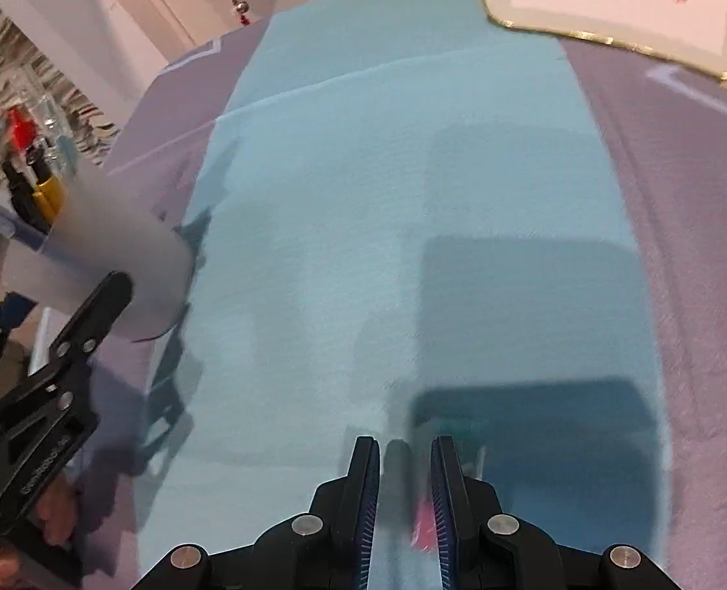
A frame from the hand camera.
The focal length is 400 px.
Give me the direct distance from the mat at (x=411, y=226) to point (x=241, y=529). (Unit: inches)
6.2in.
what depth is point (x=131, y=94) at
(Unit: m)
0.623m.
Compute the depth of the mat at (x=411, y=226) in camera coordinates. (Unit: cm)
18.3cm.
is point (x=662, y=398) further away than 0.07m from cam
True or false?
True.
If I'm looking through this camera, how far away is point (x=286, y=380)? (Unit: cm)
17.2cm.
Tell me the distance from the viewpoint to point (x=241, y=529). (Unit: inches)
5.9in.
